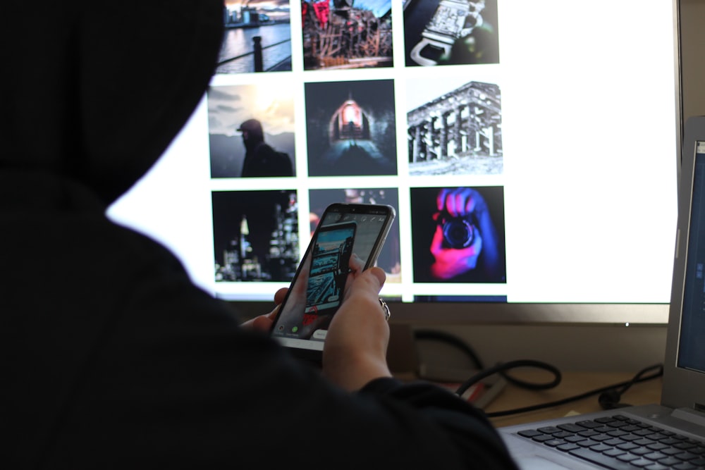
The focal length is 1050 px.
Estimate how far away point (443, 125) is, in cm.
93.5
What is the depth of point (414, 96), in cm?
93.7
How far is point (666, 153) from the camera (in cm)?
90.3
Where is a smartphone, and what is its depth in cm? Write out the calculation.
Position in the image: (329, 273)
Endpoints: (288, 348), (369, 204)
Span in pixels = √((369 − 288)² + (348 − 204)²) = 165 px
Actual span ≈ 13.5 cm
Distance = focal length × actual span / span in pixels = 1050 × 13.5 / 165 = 85.9 cm
